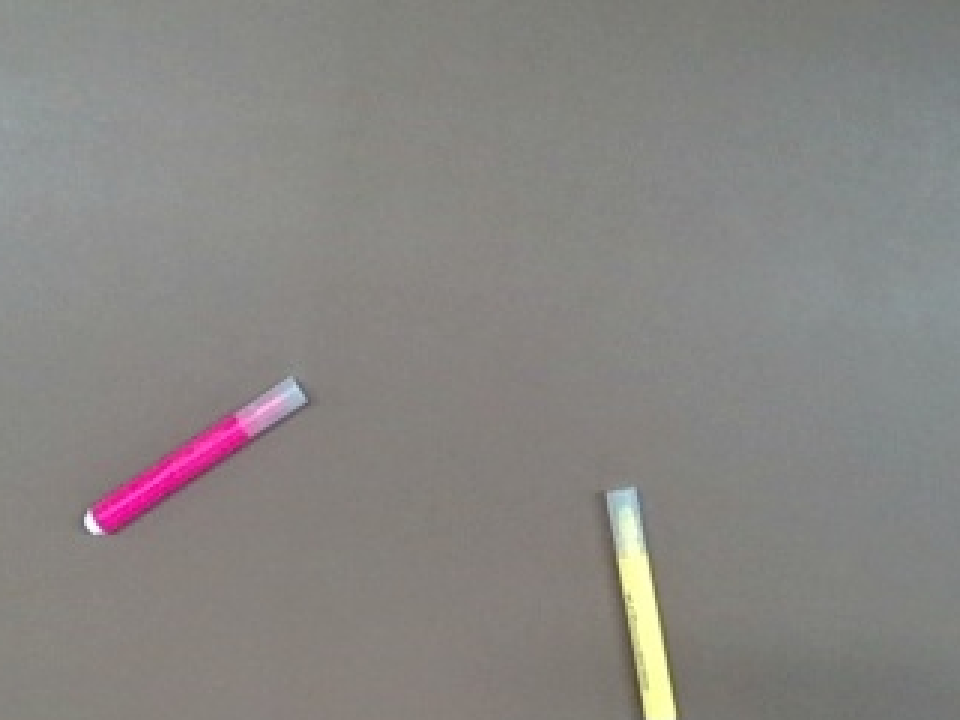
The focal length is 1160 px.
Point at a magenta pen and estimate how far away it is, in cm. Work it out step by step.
Position in the image: (285, 398)
Edges: (86, 529), (301, 388)
Apparent span = √((301 - 86)² + (529 - 388)²) = 257 px
Physical span ≈ 13.4 cm
Depth = focal length · physical span / apparent span = 1160 · 13.4 / 257 = 60.5 cm
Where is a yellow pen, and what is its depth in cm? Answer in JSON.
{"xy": [623, 503], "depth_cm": 60.2}
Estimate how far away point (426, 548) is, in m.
0.611
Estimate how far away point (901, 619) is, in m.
0.609
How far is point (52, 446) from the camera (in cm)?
60.9
